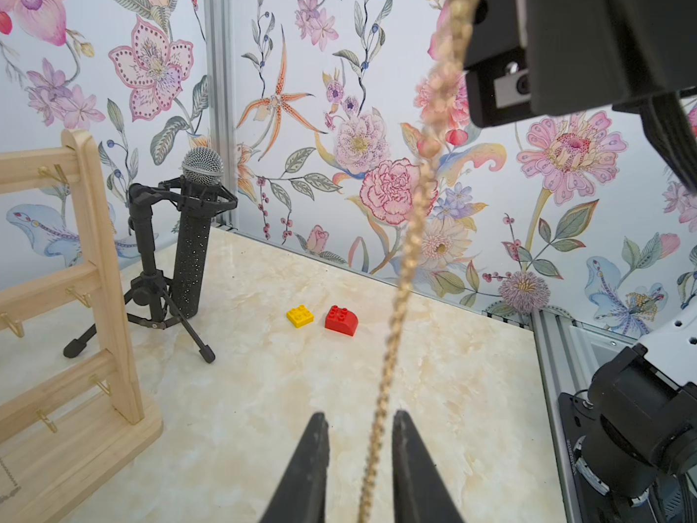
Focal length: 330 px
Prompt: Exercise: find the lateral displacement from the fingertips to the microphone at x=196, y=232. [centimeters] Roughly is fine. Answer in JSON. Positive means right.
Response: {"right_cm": -23}

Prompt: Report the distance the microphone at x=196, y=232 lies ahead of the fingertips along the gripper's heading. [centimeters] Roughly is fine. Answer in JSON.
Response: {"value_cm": 35}

